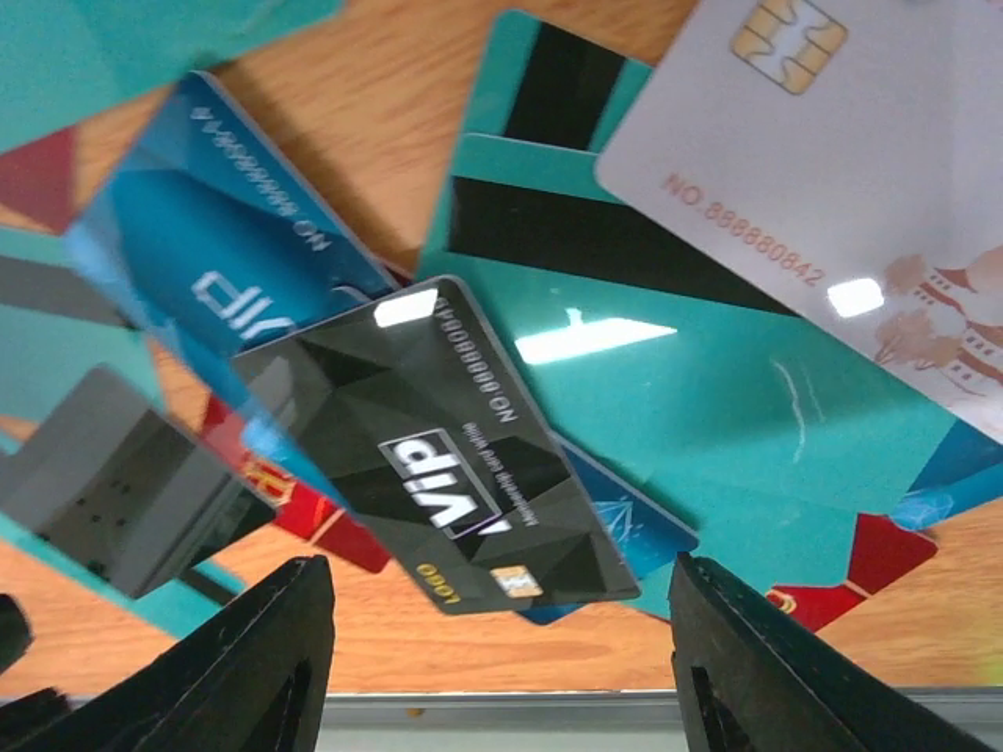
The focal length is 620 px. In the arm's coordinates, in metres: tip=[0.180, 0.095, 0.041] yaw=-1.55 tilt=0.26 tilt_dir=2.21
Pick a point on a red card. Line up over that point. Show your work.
Red card: at (307, 513)
Where the gripper would land: (533, 466)
Gap right in the image ≈ -0.055 m
Gap up in the image ≈ -0.031 m
Image right, in the arm's axes = (cos(yaw), sin(yaw)) = (cos(-1.55), sin(-1.55)) = (0.021, -1.000)
Image up, in the arm's axes = (-sin(yaw), cos(yaw)) = (1.000, 0.021)
Move = gap right × image right + gap up × image up = -0.055 × (0.021, -1.000) + (-0.031) × (1.000, 0.021) = (-0.032, 0.054) m
Target = tip + move = (0.180, 0.095) + (-0.032, 0.054) = (0.148, 0.149) m
Distance to move = √((-0.032)² + 0.054²) = 0.063 m
Lined up before the move (within 0.02 m)? 0.063 ≥ 0.02, so no
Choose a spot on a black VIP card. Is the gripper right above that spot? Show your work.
Black VIP card: at (401, 398)
Where the gripper would land: (533, 466)
Gap right in the image ≈ -0.025 m
Gap up in the image ≈ 0.013 m
Image right, in the arm's axes = (cos(yaw), sin(yaw)) = (cos(-1.55), sin(-1.55)) = (0.021, -1.000)
Image up, in the arm's axes = (-sin(yaw), cos(yaw)) = (1.000, 0.021)
Move = gap right × image right + gap up × image up = -0.025 × (0.021, -1.000) + 0.013 × (1.000, 0.021) = (0.012, 0.025) m
Target = tip + move = (0.180, 0.095) + (0.012, 0.025) = (0.192, 0.120) m
Distance to move = √(0.012² + 0.025²) = 0.028 m
Lined up (within 0.02 m)? 0.028 ≥ 0.02, so no
